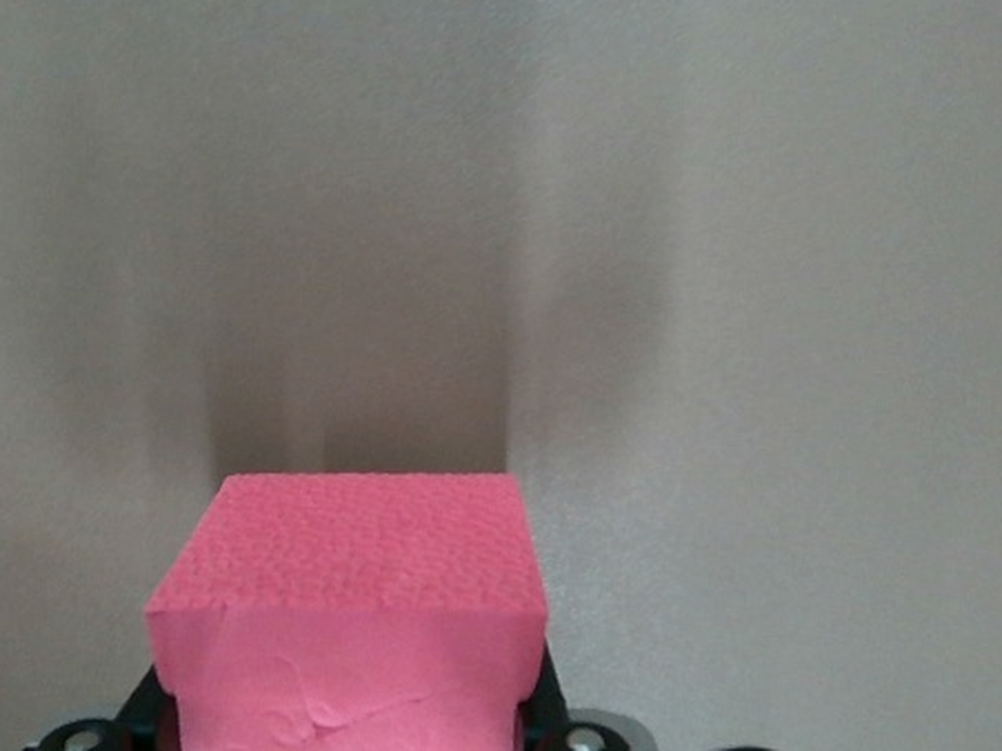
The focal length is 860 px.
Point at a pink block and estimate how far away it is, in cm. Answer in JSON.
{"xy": [349, 618], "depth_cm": 12.7}
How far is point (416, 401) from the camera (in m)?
0.189
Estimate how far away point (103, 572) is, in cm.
20.1
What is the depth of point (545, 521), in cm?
19.3
